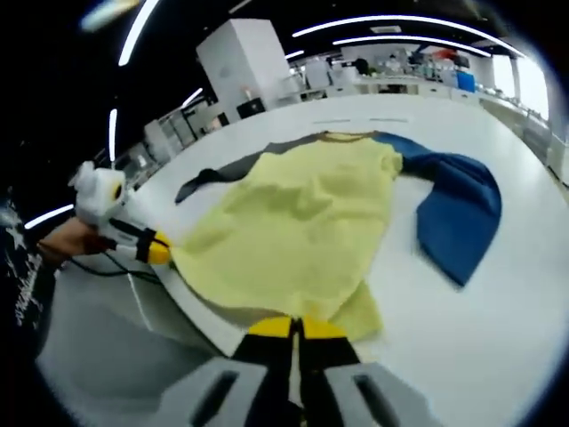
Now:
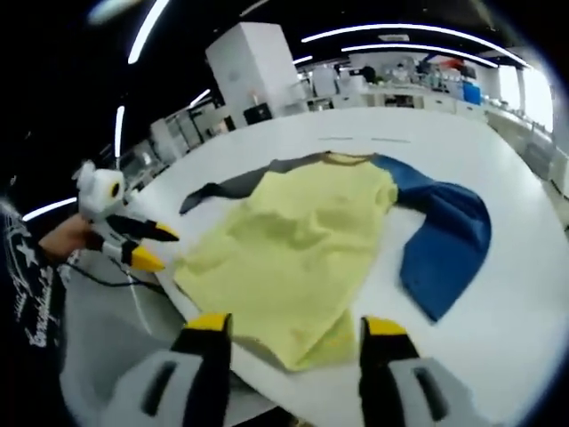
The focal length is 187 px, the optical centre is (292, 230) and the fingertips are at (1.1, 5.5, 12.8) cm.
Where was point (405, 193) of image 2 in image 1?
[411, 160]
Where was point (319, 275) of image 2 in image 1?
[328, 244]
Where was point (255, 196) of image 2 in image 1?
[252, 173]
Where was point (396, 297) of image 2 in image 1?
[415, 263]
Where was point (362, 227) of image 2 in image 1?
[369, 192]
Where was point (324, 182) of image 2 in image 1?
[324, 157]
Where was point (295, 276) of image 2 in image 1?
[301, 246]
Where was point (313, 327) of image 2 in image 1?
[328, 299]
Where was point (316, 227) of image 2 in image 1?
[320, 193]
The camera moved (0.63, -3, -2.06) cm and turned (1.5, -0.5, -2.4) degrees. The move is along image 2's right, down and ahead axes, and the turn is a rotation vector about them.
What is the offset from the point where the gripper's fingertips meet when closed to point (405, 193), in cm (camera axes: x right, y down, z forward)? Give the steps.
In image 1: (411, 160)
Lens distortion: too large to triangulate
Depth by eye: about 23.2 cm
Right of the camera: about 16.4 cm
Down from the camera: about -5.4 cm
From the fingertips = (right, down, depth) - fingertips = (16.4, -5.4, 23.2) - (1.1, 5.5, 12.8) = (15.3, -10.9, 10.4) cm
Between the fingers? no
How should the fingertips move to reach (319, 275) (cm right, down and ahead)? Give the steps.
In image 1: (328, 244)
Lens distortion: small
Without the rotation = (328, 244) rotated by (-1.5, 0.5, 2.4) degrees = (329, 250)
Disparity in y = 250 - 275 = -25 px
Pixels from centre = 250 - 230 = 20 px
Depth = (focal length * move down - pixels from centre * move ahead) / disparity = (187 * (-3) - 20 * (-2.06)) / (-25) = (-561 - (-41.2)) / (-25) = -519.8 / (-25) = 20.8 cm
Right of the camera = (x - centre x) * depth / focal length = (319 - 292) * 20.8 / 187 = 3.0 cm
Down from the camera = (y - centre y) * depth / focal length = (275 - 230) * 20.8 / 187 = 5.0 cm
From the fingertips = (right, down, depth) - fingertips = (3.0, 5.0, 20.8) - (1.1, 5.5, 12.8) = (1.9, -0.5, 8.0) cm
Between the fingers? no
